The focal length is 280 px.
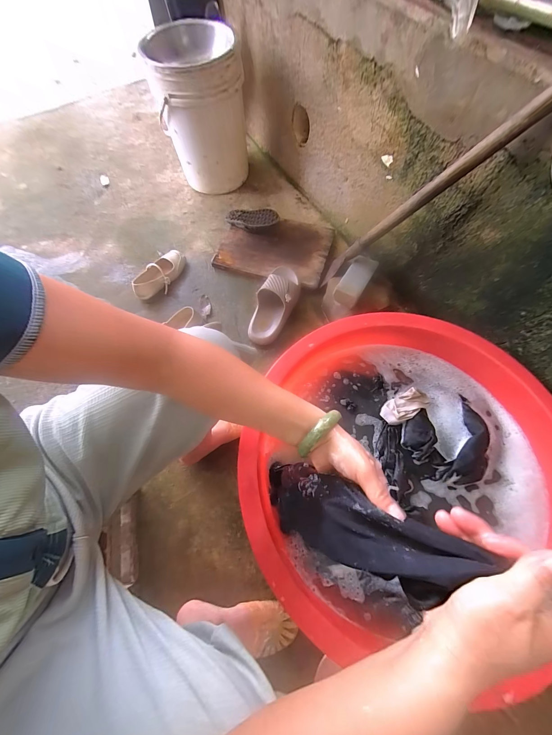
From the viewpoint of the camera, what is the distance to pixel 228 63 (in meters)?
0.742

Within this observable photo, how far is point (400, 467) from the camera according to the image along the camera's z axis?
1.935 feet

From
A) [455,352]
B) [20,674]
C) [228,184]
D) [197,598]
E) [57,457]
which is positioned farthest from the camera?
[228,184]

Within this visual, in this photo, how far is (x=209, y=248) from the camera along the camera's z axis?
95.0 centimetres

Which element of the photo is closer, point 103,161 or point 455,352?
point 455,352

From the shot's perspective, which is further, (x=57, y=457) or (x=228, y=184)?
(x=228, y=184)

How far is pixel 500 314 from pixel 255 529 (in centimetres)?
72.2

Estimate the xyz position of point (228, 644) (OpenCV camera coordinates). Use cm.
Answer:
(-5.6, 32.6, 32.6)

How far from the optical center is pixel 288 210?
1.083 metres

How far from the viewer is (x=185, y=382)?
11.12 inches

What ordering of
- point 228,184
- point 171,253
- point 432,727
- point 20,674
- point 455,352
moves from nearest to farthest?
point 432,727, point 20,674, point 455,352, point 171,253, point 228,184

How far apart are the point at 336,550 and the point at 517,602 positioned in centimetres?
14.7

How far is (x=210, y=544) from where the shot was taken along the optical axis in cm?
62.8

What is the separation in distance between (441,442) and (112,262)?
3.617 feet

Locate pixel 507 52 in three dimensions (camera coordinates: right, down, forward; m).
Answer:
(0.379, -0.515, 0.453)

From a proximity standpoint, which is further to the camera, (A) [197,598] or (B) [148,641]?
(A) [197,598]

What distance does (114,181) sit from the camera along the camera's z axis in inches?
41.62

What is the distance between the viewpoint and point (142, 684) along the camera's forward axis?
10.30 inches

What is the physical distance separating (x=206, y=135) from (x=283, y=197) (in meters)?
0.337

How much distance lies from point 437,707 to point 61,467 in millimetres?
448

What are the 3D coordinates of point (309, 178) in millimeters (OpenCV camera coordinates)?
(121, -683, 1002)

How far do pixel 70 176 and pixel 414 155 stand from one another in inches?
46.27

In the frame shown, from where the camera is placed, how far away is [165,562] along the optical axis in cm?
61.0
